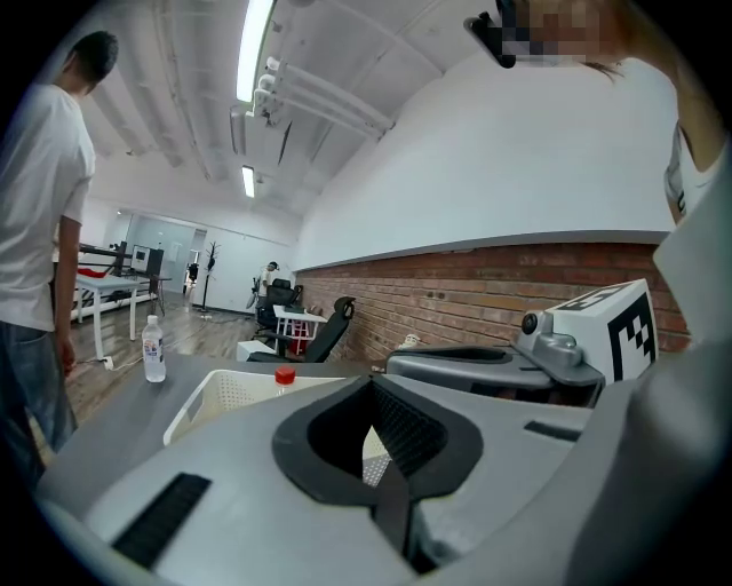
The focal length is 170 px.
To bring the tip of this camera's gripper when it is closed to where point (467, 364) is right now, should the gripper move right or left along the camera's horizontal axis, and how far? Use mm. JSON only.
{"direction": "right", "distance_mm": 55}

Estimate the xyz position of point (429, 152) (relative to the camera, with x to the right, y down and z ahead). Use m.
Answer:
(0.393, -0.871, 0.881)

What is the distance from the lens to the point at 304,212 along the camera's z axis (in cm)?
448.9

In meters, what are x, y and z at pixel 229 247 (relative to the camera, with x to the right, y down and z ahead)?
(-3.535, -1.116, 3.695)

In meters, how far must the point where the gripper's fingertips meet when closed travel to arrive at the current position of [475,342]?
0.744

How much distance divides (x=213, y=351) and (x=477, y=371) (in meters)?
2.856

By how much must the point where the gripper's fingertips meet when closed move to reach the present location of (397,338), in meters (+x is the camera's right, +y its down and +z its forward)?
(0.186, 0.246, 0.958)

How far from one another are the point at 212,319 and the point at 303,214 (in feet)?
11.875

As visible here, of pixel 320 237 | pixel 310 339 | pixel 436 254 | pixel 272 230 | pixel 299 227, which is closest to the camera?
pixel 436 254

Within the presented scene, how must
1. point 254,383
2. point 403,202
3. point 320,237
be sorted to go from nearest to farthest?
point 254,383 → point 403,202 → point 320,237

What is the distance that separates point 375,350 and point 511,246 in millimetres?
1039

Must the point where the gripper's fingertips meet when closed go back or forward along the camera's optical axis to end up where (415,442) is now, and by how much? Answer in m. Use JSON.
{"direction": "back", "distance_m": 0.049}

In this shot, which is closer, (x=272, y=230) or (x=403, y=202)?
(x=403, y=202)

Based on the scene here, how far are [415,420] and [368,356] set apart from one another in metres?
1.292

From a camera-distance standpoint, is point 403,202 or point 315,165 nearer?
point 403,202

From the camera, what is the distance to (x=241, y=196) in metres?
3.713

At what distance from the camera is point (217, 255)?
3.541 m

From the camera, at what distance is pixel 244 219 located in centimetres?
383.0

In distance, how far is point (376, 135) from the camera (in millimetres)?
1446

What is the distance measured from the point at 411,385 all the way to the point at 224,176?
5.706 meters

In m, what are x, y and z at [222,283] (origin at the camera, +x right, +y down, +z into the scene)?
(-3.673, -0.200, 3.652)

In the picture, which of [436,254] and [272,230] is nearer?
[436,254]

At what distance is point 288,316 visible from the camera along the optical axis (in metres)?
1.845

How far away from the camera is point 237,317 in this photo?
365.4 centimetres

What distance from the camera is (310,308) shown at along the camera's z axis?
7.500 ft

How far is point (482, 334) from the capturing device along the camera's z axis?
2.123 ft

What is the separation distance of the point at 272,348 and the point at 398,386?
10.199 ft
